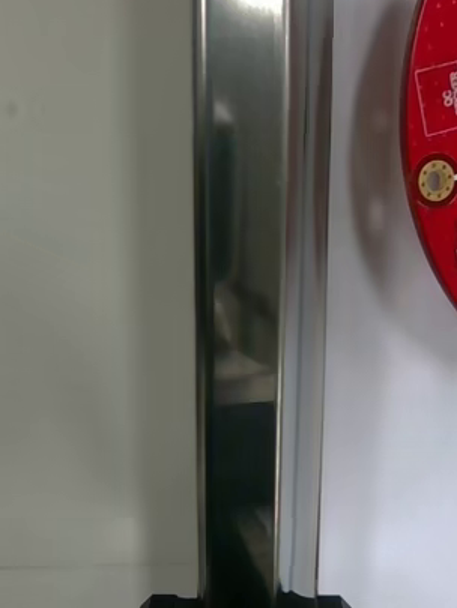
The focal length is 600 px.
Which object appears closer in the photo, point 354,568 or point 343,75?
point 343,75

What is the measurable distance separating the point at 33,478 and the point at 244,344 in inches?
2.58

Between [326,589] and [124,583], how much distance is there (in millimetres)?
44

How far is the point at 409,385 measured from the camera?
0.116m

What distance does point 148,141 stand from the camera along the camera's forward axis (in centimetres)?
10.6

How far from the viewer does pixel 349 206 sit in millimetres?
109

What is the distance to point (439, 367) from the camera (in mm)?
116

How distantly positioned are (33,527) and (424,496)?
3.23 inches

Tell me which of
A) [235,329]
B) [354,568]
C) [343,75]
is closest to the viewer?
[235,329]

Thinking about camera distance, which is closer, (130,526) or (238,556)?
(238,556)

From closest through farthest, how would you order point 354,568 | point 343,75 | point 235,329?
point 235,329 < point 343,75 < point 354,568

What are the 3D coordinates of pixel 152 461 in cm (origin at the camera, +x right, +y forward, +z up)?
(-1.5, 12.0, -3.2)

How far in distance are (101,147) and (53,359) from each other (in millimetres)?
41

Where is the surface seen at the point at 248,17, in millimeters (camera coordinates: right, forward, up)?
(2, 70, 34)

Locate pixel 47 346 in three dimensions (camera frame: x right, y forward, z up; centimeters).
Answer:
(-3.4, 11.4, -0.8)

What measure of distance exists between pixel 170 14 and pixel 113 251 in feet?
0.137

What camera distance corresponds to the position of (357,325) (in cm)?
11.4

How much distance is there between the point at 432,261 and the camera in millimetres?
98

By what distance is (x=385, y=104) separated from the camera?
0.347 ft

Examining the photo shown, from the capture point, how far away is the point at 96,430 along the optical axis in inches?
4.64

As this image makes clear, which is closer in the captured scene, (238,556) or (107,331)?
(238,556)

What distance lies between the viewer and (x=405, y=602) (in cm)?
12.8

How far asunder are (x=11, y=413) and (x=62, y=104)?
0.059 metres
